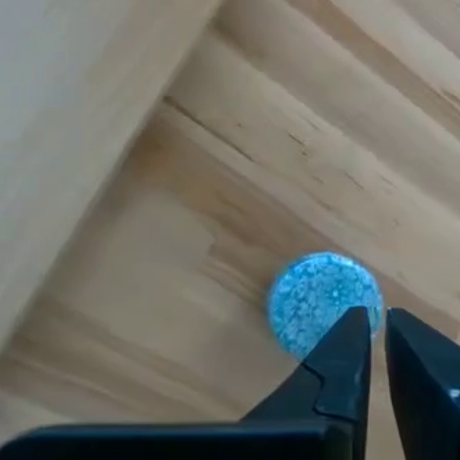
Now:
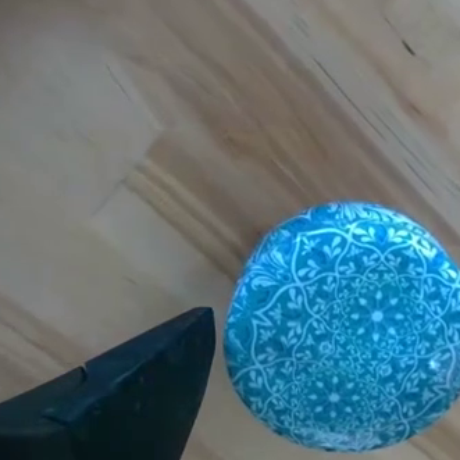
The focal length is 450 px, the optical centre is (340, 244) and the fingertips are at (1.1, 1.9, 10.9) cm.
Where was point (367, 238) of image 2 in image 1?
[324, 261]
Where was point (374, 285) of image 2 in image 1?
[331, 280]
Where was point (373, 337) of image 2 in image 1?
[335, 303]
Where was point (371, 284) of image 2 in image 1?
[330, 280]
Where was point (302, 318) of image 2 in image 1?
[305, 301]
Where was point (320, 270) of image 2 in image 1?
[308, 278]
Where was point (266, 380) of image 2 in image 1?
[294, 334]
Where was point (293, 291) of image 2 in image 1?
[299, 289]
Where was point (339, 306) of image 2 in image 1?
[319, 292]
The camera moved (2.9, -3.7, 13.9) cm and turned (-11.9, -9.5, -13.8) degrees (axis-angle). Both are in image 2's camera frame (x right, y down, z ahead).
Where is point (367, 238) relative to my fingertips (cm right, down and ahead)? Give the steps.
Same point in image 1: (324, 261)
Lens distortion: small
Corrected for the turn = (324, 261) rotated by (11.9, 9.5, 13.8) degrees = (407, 172)
Disparity in y = 172 - 238 = -66 px
Pixels from centre = 172 - 244 = -72 px
Depth = (focal length × move down - pixels from centre × move ahead) / disparity = (450 × (-3.7) - (-72) × 13.9) / (-66) = (-1665 - (-1000.8)) / (-66) = -664.2 / (-66) = 10.1 cm
Right of the camera = (x - centre x) × depth / focal length = (367 - 340) × 10.1 / 450 = 0.6 cm
Down from the camera = (y - centre y) × depth / focal length = (238 - 244) × 10.1 / 450 = -0.1 cm
Offset = (right, down, depth) - fingertips = (0.6, -0.1, 10.1) - (1.1, 1.9, 10.9) = (-0.5, -2.0, -0.8) cm
Between the fingers? no
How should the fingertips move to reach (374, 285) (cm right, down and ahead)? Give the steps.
Same point in image 1: (331, 280)
Lens distortion: small
Corrected for the turn = (331, 280) rotated by (11.9, 9.5, 13.8) degrees = (409, 193)
Disparity in y = 193 - 285 = -92 px
Pixels from centre = 193 - 244 = -51 px
Depth = (focal length × move down - pixels from centre × move ahead) / disparity = (450 × (-3.7) - (-51) × 13.9) / (-92) = (-1665 - (-708.9)) / (-92) = -956.1 / (-92) = 10.4 cm
Right of the camera = (x - centre x) × depth / focal length = (374 - 340) × 10.4 / 450 = 0.8 cm
Down from the camera = (y - centre y) × depth / focal length = (285 - 244) × 10.4 / 450 = 0.9 cm
Offset = (right, down, depth) - fingertips = (0.8, 0.9, 10.4) - (1.1, 1.9, 10.9) = (-0.3, -1.0, -0.5) cm
Between the fingers? maybe
